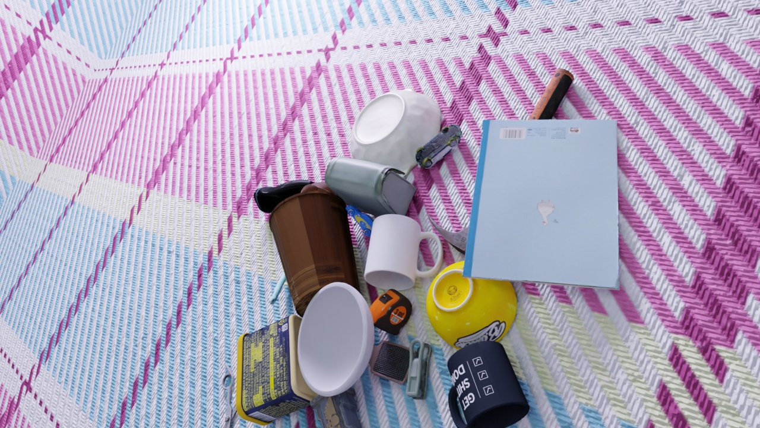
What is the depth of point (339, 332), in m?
0.720
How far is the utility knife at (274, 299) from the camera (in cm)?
90.6
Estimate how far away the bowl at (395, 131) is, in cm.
96.8
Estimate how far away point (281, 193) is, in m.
1.032
